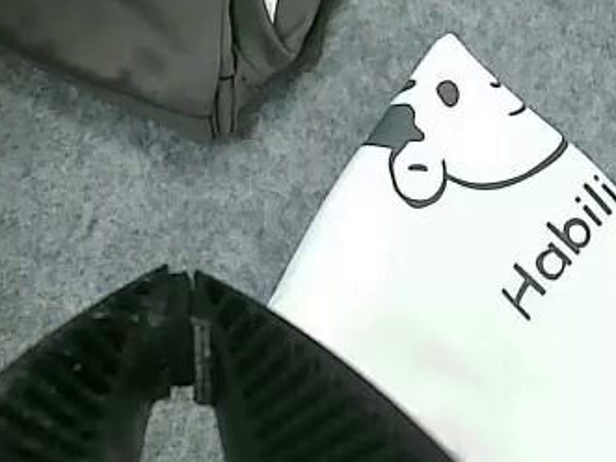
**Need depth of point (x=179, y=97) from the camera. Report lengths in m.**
0.275 metres

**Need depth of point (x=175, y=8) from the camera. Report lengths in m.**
0.273 metres

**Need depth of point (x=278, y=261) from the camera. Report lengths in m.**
0.312 metres

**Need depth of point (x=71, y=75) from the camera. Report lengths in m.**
0.272 metres

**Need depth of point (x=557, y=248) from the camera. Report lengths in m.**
0.342 metres

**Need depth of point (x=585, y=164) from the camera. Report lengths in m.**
0.345 metres

